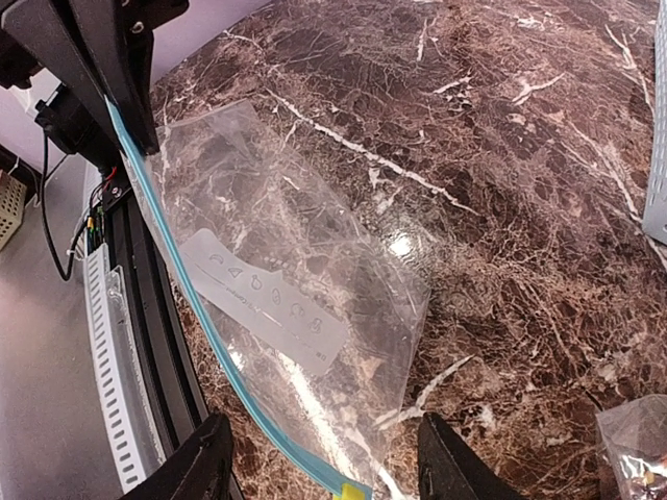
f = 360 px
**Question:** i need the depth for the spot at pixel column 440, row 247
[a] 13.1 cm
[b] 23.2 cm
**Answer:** [b]

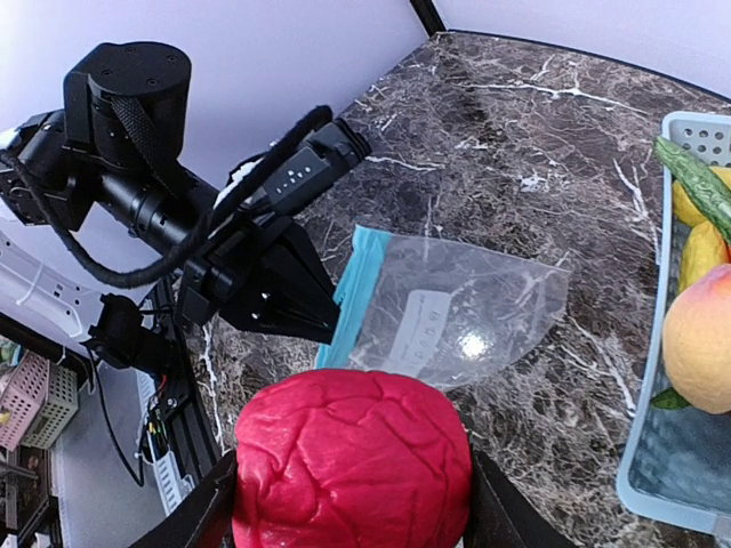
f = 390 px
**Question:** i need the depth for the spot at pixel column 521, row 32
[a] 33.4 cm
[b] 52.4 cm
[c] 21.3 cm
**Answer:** [b]

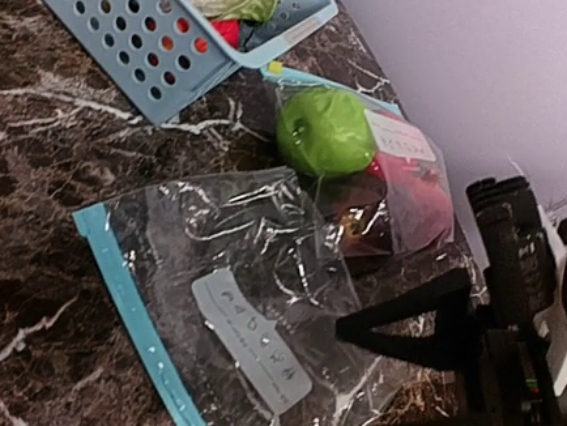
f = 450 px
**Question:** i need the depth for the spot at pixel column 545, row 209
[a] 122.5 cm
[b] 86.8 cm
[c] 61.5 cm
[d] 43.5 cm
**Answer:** [c]

